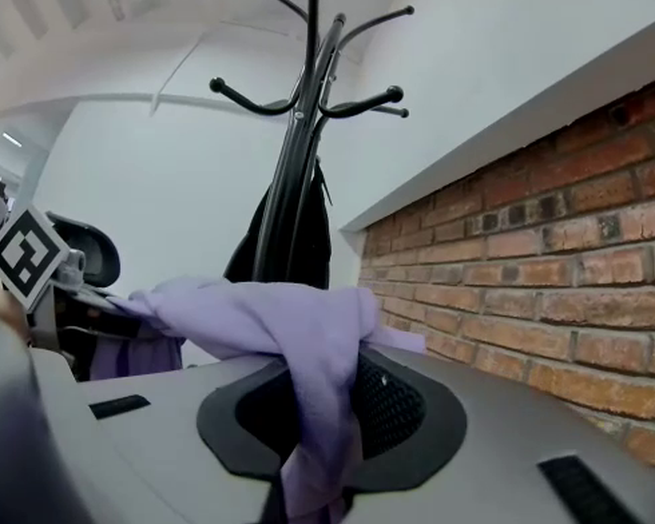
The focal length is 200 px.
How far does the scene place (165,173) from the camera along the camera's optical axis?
0.965m

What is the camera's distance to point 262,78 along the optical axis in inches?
42.47

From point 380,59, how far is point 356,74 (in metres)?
0.649

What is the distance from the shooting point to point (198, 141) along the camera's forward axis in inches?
40.20

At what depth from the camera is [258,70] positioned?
1.076 meters

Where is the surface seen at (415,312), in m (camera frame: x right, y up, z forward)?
(0.260, -0.153, 0.570)

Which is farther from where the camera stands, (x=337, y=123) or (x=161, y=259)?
(x=337, y=123)

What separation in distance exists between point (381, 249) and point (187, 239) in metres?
1.023

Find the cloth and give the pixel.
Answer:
(301, 360)

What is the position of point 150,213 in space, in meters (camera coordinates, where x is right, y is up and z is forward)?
(-1.037, 0.263, 0.940)

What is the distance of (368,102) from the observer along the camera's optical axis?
19.1 centimetres

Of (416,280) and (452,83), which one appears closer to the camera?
(452,83)

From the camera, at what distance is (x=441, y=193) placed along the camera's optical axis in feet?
1.706

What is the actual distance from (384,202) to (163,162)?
1319 mm

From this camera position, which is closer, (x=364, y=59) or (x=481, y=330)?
(x=481, y=330)

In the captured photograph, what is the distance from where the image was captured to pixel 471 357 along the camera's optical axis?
35.3 centimetres

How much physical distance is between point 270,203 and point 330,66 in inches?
9.87

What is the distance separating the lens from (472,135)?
0.864 feet
